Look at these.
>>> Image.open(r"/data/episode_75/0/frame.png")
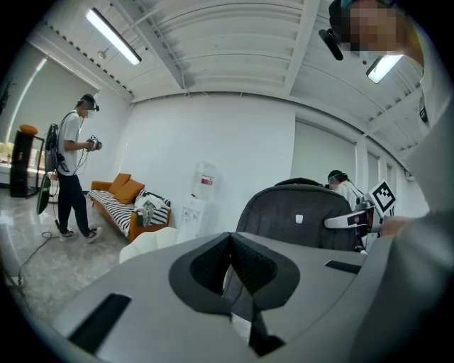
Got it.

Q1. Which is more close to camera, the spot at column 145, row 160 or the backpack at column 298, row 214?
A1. The backpack at column 298, row 214.

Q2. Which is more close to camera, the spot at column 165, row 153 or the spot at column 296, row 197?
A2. The spot at column 296, row 197.

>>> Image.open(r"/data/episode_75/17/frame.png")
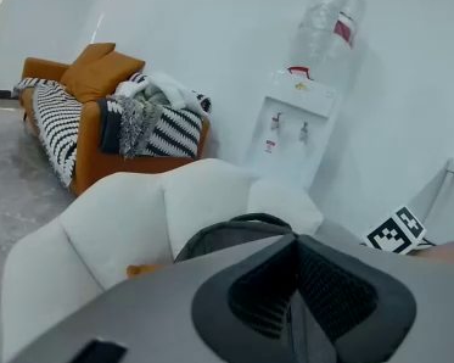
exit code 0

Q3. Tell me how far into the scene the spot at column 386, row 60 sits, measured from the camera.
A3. 0.54 meters.

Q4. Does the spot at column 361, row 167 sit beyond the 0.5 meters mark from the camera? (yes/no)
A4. Yes.

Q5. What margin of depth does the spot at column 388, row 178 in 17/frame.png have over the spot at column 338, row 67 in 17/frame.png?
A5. 0.17 meters.

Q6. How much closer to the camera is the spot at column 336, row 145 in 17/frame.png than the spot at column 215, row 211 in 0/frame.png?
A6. 0.68 meters.

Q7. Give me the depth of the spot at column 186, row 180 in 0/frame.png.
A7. 1.56 meters.

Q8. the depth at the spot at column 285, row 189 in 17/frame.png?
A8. 0.52 meters.

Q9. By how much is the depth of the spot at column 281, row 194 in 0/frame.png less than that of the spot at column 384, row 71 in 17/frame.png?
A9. 0.29 meters.

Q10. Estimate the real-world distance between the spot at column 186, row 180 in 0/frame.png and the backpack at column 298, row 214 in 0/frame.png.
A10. 1.55 meters.

